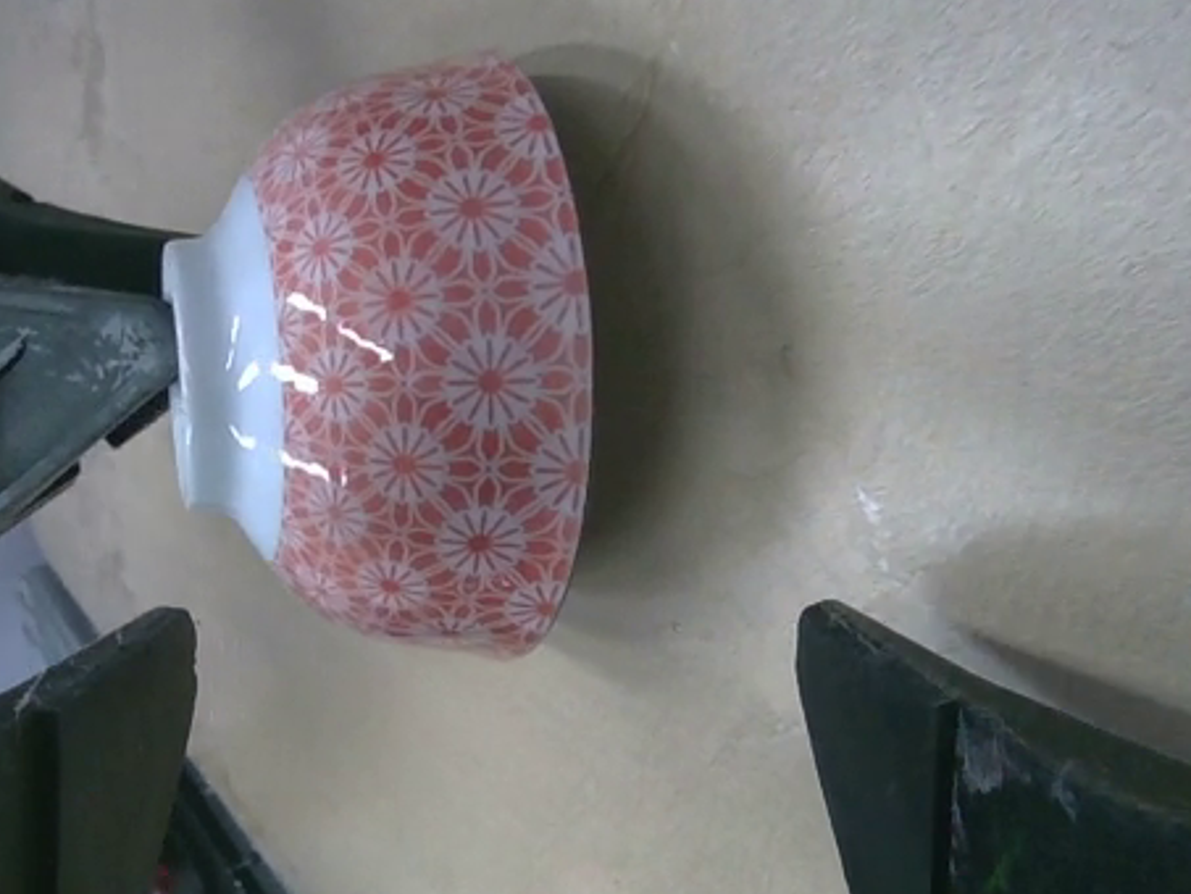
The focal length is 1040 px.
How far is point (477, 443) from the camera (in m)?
0.15
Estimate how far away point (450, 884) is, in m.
0.31
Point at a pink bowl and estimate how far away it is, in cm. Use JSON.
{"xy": [416, 209], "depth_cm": 15.4}
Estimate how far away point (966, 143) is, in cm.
13.2
